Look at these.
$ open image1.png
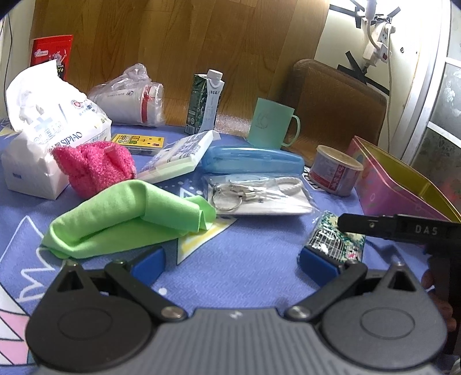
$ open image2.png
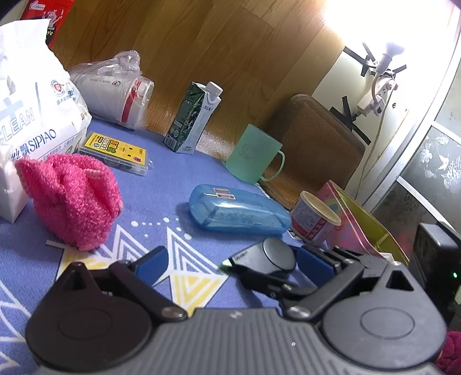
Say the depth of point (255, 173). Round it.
16 inches
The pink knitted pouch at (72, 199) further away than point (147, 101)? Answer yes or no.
No
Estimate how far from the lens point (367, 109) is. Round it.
19 inches
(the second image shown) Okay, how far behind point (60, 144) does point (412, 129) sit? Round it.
17 inches
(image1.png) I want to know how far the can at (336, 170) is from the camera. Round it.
12 inches
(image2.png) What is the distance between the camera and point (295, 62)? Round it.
16 inches
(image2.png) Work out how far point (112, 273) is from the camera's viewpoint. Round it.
3 inches
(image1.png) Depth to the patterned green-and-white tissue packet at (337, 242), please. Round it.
7 inches
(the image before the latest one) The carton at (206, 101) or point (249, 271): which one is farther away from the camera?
The carton at (206, 101)
